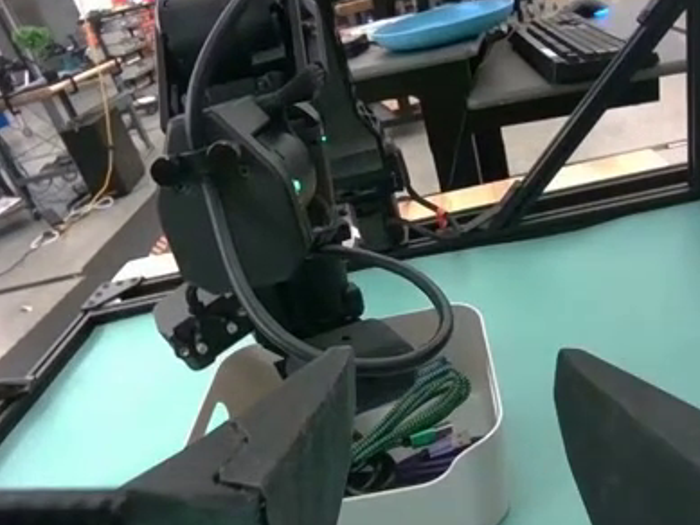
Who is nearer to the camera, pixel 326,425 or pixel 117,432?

pixel 326,425

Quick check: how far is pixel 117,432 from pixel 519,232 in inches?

18.8

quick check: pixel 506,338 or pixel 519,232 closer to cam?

pixel 506,338

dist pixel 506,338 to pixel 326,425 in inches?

18.6

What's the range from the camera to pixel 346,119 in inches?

23.1

